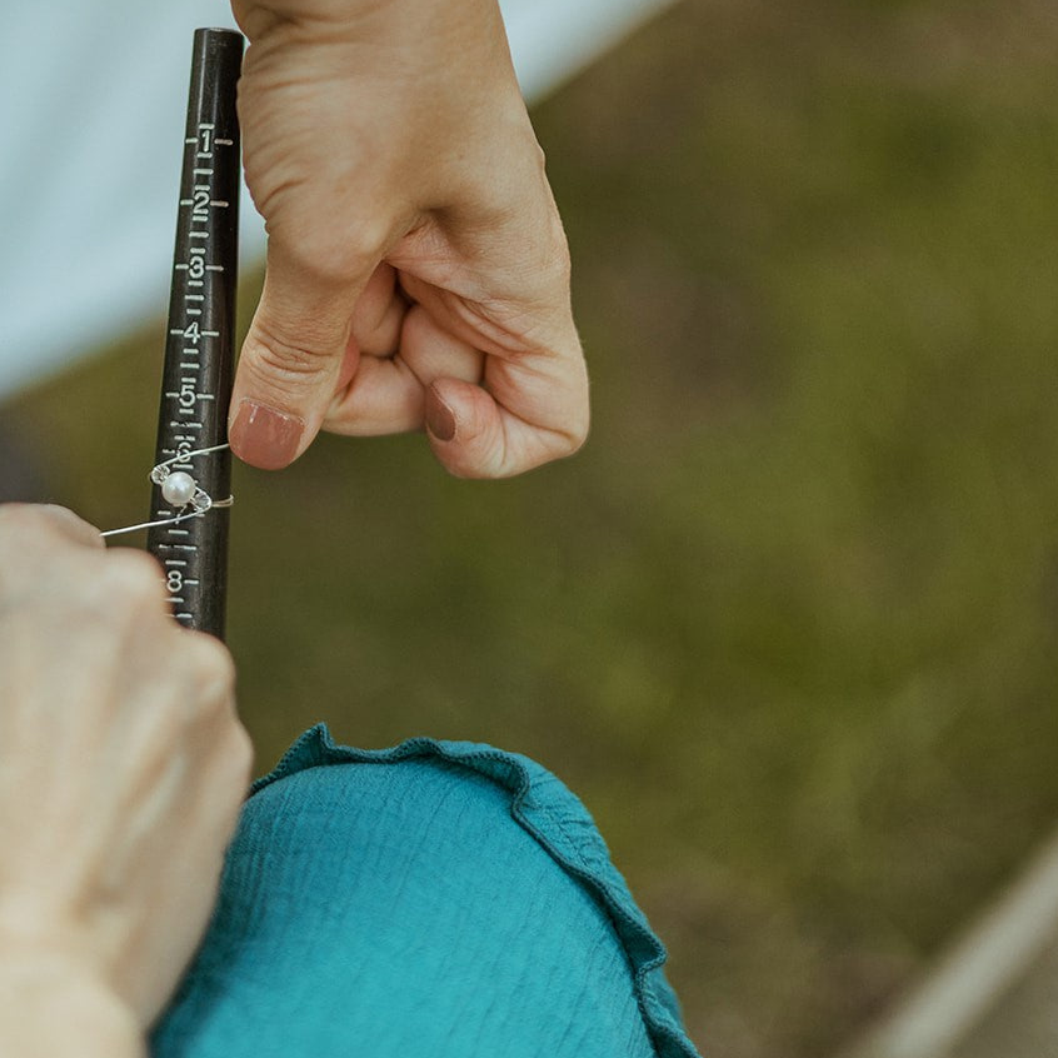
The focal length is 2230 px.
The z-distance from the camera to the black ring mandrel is 0.501 meters.
